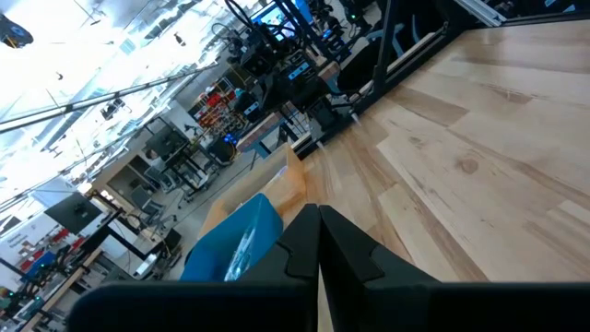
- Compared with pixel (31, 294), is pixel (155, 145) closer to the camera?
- No.
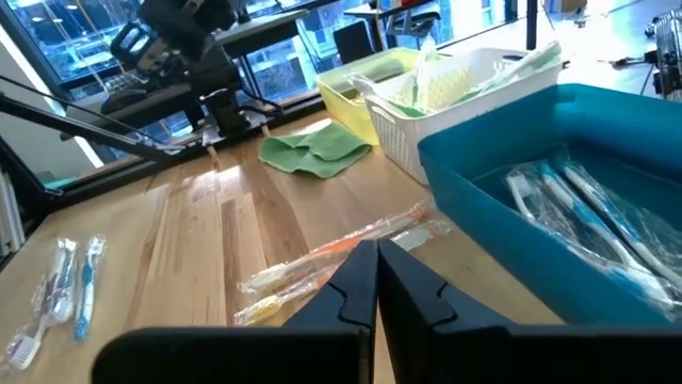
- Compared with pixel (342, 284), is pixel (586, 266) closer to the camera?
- No.
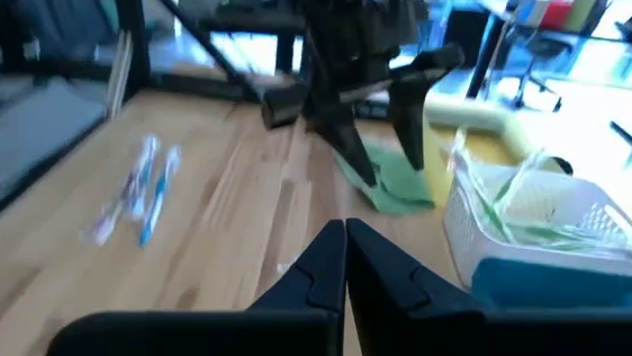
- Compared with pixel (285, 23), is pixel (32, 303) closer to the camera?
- Yes.
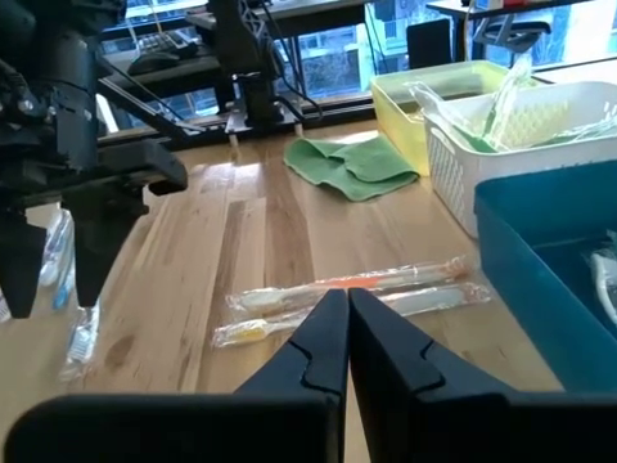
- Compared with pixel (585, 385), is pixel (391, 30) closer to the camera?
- No.
